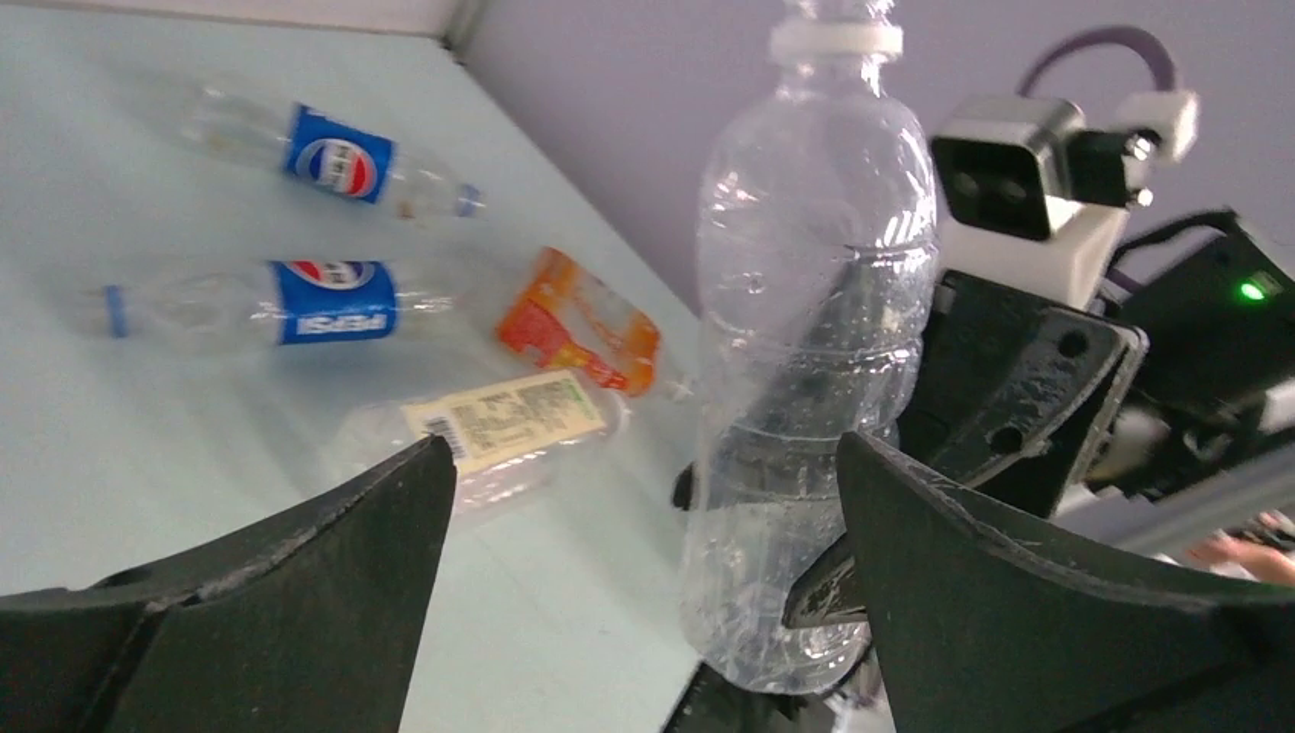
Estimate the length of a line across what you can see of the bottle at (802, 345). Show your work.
True size: about 5.6 cm
Opposite edges: (702, 341), (920, 351)
Size in the image = sqrt((920 - 702)^2 + (351 - 341)^2) = 218 px
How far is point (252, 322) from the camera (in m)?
0.40
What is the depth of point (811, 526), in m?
0.18
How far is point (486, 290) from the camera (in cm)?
60.0
